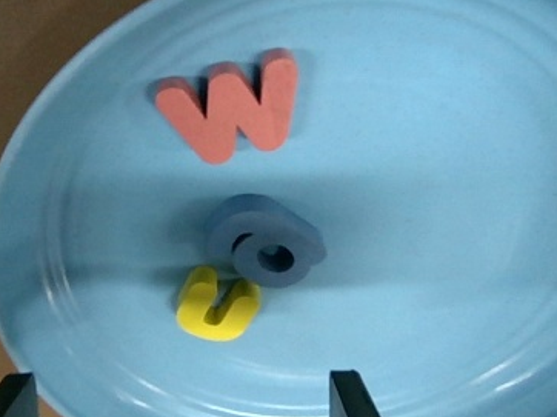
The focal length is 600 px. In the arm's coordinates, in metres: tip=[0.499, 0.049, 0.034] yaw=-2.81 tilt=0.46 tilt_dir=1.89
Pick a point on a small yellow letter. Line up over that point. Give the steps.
Small yellow letter: pixel (219, 311)
Going straight down, the gripper lands at: (188, 315)
Gap right in the image ≈ 0.009 m
Gap up in the image ≈ -0.003 m
Image right, in the arm's axes = (cos(yaw), sin(yaw)) = (cos(-2.81), sin(-2.81)) = (-0.946, -0.326)
Image up, in the arm's axes = (-sin(yaw), cos(yaw)) = (0.326, -0.946)
Move = gap right · image right + gap up · image up = 0.009 · (-0.946, -0.326) + (-0.003) · (0.326, -0.946) = (-0.009, 0.000) m
Goal = tip + move = (0.499, 0.049) + (-0.009, 0.000) = (0.490, 0.049) m
Distance to move = √((-0.009)² + 0.000²) = 0.009 m
Already lined up (within 0.02 m)? 0.009 < 0.02, so yes
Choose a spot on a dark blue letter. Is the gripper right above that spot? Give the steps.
Dark blue letter: pixel (262, 243)
Going straight down, the gripper lands at: (188, 315)
Gap right in the image ≈ 0.022 m
Gap up in the image ≈ 0.028 m
Image right, in the arm's axes = (cos(yaw), sin(yaw)) = (cos(-2.81), sin(-2.81)) = (-0.946, -0.326)
Image up, in the arm's axes = (-sin(yaw), cos(yaw)) = (0.326, -0.946)
Move = gap right · image right + gap up · image up = 0.022 · (-0.946, -0.326) + 0.028 · (0.326, -0.946) = (-0.012, -0.034) m
Goal = tip + move = (0.499, 0.049) + (-0.012, -0.034) = (0.487, 0.015) m
Distance to move = √((-0.012)² + (-0.034)²) = 0.036 m
Lined up (within 0.02 m)? 0.036 ≥ 0.02, so no
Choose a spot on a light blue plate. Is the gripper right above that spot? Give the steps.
Light blue plate: pixel (528, 310)
Going straight down, the gripper lands at: (188, 315)
Gap right in the image ≈ 0.111 m
Gap up in the image ≈ -0.006 m
Image right, in the arm's axes = (cos(yaw), sin(yaw)) = (cos(-2.81), sin(-2.81)) = (-0.946, -0.326)
Image up, in the arm's axes = (-sin(yaw), cos(yaw)) = (0.326, -0.946)
Move = gap right · image right + gap up · image up = 0.111 · (-0.946, -0.326) + (-0.006) · (0.326, -0.946) = (-0.107, -0.031) m
Goal = tip + move = (0.499, 0.049) + (-0.107, -0.031) = (0.392, 0.018) m
Distance to move = √((-0.107)² + (-0.031)²) = 0.111 m
Lined up (within 0.02 m)? 0.111 ≥ 0.02, so no
